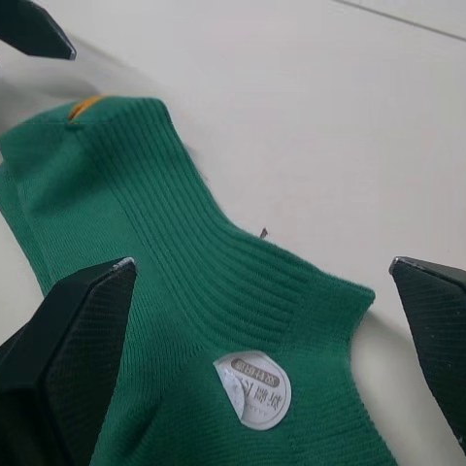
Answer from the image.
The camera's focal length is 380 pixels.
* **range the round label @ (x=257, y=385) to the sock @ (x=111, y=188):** 100 millimeters
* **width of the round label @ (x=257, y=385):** 18 millimeters
